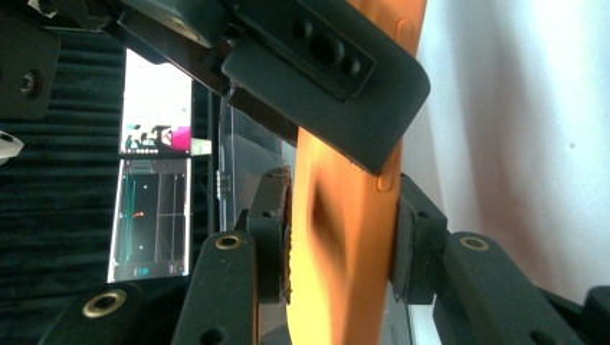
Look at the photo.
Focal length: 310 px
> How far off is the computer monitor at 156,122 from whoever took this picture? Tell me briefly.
Approximately 170.7 centimetres.
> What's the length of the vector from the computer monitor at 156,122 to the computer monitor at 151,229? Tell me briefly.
It's about 57.7 centimetres.
